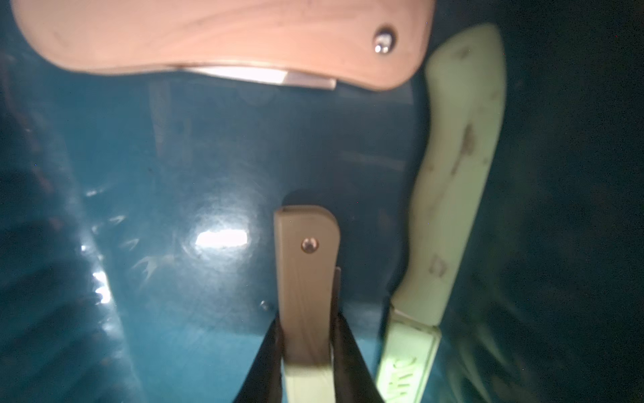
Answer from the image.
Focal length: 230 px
> Work out how far the grey-beige fruit knife at x=306, y=265 is from the camera's viewpoint. Roughly is fine. Write numbers in words.
Eight centimetres
> Estimate depth: the point at x=129, y=176. Roughly is fine. Write numbers in words.
Eight centimetres
> Camera distance of the point at x=200, y=160? Roughly is fine. Write numbers in words.
Seven centimetres
> For the log: distance between the grey-beige fruit knife at x=306, y=265 and the point at x=240, y=218? Roughly is fine. Write numbers in words.
Three centimetres
> Which is farther away in this picture, the point at x=233, y=220 or the point at x=258, y=33?
The point at x=233, y=220
